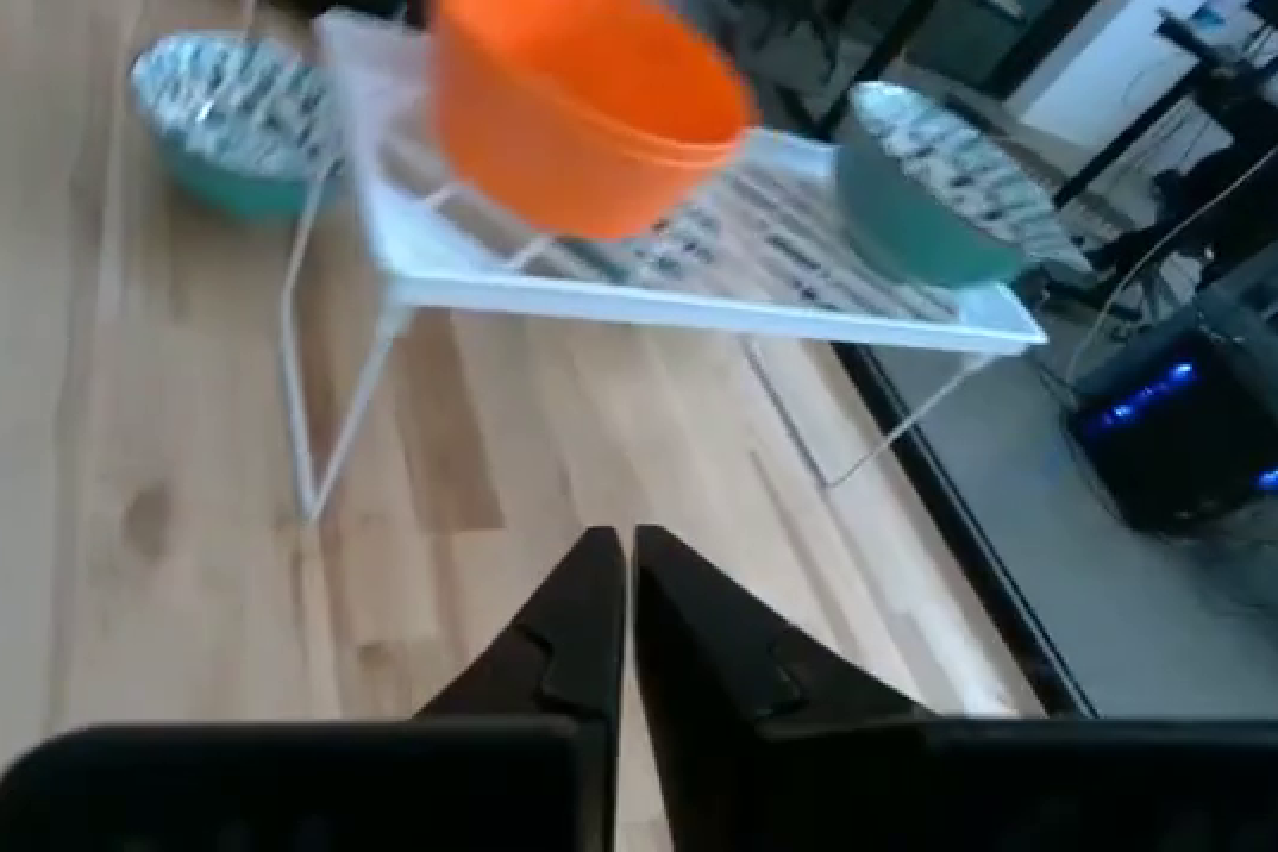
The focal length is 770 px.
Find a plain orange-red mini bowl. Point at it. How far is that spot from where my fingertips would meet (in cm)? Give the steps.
Where the fingertips would meet: at (634, 559), depth ≈ 10.9 cm
Plain orange-red mini bowl: at (643, 89), depth ≈ 30.6 cm
Forward = object depth − fingertip depth = 30.6 − 10.9 = 19.7 cm
Right of the fingertips ≈ 2.3 cm
Down from the fingertips ≈ -15.4 cm
Distance = √(forward² + right² + down²) = √(19.7² + 2.3² + (-15.4)²) = 25.1 cm
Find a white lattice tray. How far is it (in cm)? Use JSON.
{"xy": [743, 267], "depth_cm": 32.3}
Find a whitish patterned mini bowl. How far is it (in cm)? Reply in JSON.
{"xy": [229, 98], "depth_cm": 43.4}
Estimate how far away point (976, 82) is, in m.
4.293
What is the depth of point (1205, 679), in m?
2.223
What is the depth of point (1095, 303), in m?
3.553
